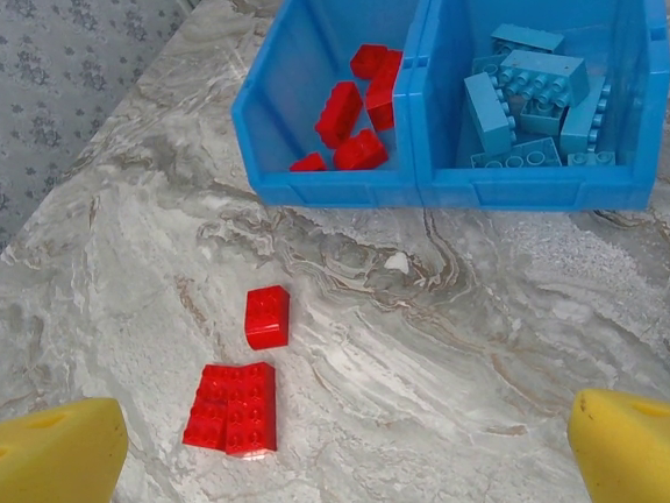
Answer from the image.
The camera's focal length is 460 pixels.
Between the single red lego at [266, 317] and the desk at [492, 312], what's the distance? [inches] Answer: 6.9 in
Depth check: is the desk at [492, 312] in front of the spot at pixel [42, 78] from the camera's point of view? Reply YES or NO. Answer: YES
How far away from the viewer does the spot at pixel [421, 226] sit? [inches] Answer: 15.2 in
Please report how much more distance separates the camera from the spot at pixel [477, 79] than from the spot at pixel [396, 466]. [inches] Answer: 2.4 in
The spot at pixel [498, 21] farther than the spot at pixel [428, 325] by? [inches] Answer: 3.7 in
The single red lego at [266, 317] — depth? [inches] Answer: 14.7 in
